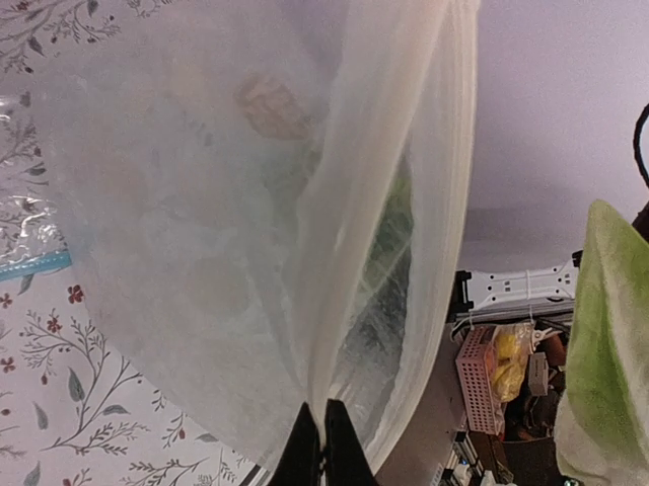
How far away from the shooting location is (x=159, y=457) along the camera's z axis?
271mm

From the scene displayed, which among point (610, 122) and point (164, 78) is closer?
point (164, 78)

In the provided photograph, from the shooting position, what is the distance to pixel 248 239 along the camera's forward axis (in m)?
0.33

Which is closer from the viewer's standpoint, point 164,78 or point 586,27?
point 164,78

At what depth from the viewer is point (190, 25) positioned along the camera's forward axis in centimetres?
37.6

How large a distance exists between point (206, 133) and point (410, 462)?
67.4 cm

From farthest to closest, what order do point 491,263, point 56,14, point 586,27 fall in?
point 491,263 > point 586,27 > point 56,14

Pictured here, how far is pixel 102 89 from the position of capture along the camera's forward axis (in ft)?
0.97

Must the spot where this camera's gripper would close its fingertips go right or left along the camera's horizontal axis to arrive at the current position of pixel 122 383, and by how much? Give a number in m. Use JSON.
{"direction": "left", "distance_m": 0.187}

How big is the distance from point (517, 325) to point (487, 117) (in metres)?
0.52

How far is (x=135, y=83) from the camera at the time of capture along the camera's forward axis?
326 mm

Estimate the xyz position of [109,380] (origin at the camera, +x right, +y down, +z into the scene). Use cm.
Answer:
(-19.6, 13.1, 25.9)

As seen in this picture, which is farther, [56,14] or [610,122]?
[610,122]

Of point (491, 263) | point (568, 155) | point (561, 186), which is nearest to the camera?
point (568, 155)

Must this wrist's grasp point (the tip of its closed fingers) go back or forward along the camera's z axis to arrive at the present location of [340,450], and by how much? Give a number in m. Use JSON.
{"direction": "back", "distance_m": 0.027}

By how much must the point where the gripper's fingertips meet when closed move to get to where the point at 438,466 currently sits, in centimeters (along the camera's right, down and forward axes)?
(27.3, 48.0, 56.2)

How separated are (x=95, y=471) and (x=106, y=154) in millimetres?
305

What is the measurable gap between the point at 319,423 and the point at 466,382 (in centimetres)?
84.3

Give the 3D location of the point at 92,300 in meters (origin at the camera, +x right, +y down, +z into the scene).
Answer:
(-0.206, 0.056, 0.262)

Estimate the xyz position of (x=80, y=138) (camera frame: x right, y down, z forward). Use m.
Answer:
(-0.234, -0.097, 0.270)

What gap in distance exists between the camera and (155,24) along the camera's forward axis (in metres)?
0.36

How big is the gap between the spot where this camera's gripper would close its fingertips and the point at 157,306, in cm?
25.5

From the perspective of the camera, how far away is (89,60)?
11.34 inches

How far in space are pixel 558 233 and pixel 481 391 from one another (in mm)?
431

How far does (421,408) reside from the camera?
24.99 inches

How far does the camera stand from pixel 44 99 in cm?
25.0

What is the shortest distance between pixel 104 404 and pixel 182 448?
9.4 centimetres
